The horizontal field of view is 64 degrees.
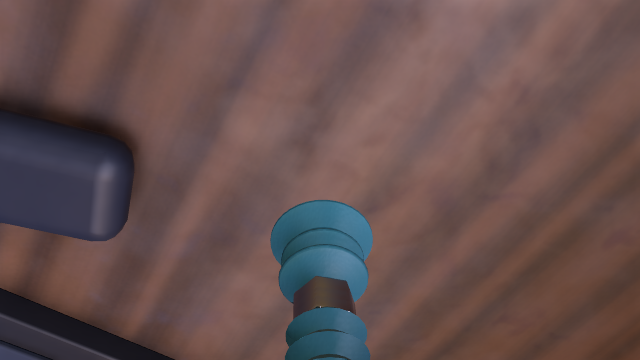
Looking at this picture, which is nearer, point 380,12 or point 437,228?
point 380,12

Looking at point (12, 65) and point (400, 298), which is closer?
point (12, 65)

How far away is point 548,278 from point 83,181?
27.2 cm

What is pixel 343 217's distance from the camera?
11.7 centimetres

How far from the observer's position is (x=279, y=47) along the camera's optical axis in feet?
0.760

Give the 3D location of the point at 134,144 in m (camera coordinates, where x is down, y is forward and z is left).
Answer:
(-0.018, 0.257, 0.094)

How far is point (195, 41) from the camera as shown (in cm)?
22.9

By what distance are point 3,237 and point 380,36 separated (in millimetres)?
235

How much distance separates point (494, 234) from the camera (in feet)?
0.972

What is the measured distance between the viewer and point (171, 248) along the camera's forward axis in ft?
0.967

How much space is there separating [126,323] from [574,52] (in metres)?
0.301

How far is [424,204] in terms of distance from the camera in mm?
283

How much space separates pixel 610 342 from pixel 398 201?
0.201 metres

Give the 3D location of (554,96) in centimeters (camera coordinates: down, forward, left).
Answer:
(-4.1, 24.9, -11.5)

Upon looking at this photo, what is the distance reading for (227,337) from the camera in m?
0.338

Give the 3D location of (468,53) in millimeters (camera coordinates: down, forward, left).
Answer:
(-59, 236, -69)

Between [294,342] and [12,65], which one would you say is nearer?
[294,342]

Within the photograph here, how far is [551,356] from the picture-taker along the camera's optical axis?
35.9cm

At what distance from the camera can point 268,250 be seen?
0.298 metres

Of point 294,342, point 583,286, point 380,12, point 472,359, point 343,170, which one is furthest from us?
point 472,359

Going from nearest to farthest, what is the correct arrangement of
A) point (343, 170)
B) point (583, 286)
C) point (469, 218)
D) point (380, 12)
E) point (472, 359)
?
point (380, 12) → point (343, 170) → point (469, 218) → point (583, 286) → point (472, 359)

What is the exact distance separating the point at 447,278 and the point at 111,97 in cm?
21.7

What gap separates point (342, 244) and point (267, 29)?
14.3 centimetres
